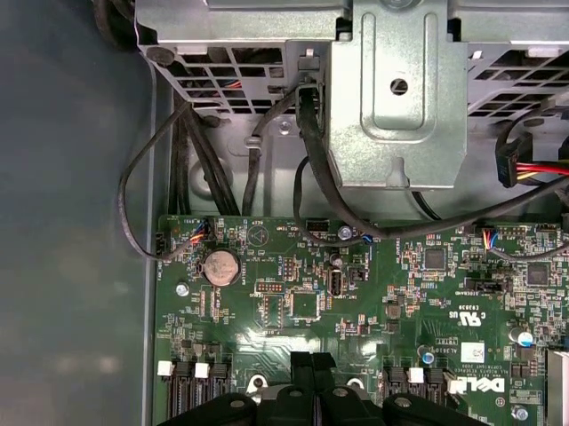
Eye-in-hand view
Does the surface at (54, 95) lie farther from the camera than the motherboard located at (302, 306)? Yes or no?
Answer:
no
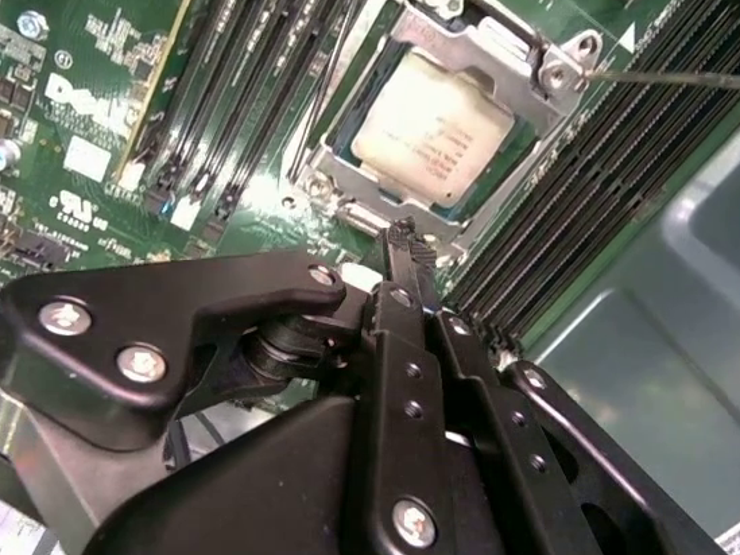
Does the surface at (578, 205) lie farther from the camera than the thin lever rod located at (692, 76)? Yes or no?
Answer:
yes
